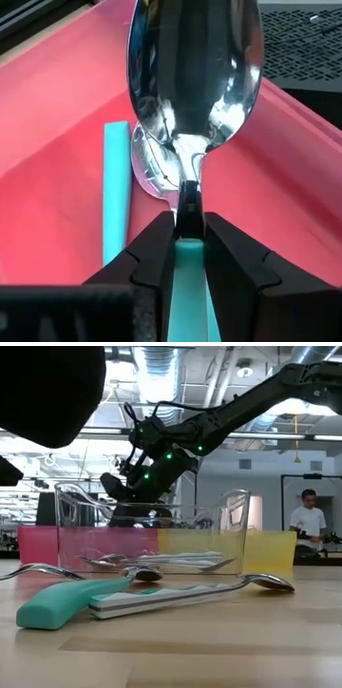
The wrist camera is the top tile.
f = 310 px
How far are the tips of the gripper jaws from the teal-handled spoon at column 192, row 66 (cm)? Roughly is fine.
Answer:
5 cm
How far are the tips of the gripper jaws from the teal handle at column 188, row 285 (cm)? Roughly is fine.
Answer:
2 cm
